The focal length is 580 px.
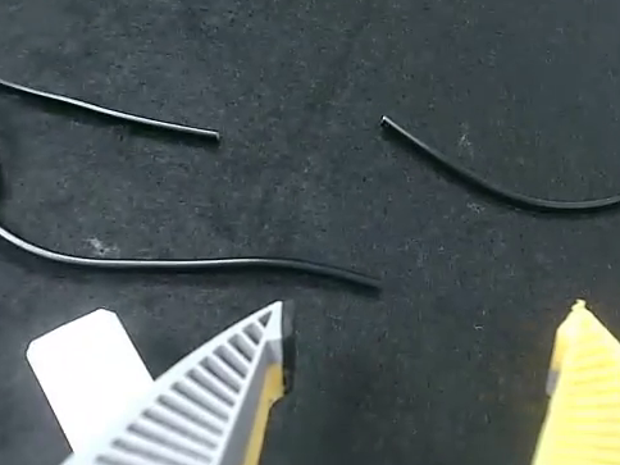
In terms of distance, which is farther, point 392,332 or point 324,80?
point 324,80

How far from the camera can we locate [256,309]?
0.606ft

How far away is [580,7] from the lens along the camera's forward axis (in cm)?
29.4

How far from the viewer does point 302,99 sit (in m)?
0.230

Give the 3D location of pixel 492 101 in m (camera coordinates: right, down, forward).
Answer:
(0.079, -0.057, 0.250)

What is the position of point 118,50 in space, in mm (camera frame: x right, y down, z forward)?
(-74, -70, 224)

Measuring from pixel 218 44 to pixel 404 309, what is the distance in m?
0.130

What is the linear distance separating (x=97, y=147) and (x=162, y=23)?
6.6 cm

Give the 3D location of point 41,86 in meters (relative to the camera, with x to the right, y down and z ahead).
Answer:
(-0.096, -0.052, 0.210)

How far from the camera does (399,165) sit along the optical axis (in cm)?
22.3

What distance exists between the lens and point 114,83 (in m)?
0.216

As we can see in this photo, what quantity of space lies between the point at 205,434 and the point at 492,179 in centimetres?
17.1

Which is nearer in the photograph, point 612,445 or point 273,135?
point 612,445

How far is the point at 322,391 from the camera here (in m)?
0.176

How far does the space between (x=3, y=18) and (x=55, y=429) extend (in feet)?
0.507

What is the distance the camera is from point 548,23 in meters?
0.283

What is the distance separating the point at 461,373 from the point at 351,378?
0.121ft

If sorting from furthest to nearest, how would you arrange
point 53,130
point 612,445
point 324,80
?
point 324,80 → point 53,130 → point 612,445

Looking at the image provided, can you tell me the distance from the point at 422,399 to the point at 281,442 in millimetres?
46

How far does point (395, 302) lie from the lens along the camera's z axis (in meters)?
0.195

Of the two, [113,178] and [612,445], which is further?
[113,178]

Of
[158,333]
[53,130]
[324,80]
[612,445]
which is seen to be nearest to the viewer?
[612,445]

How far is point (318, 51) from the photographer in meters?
0.244
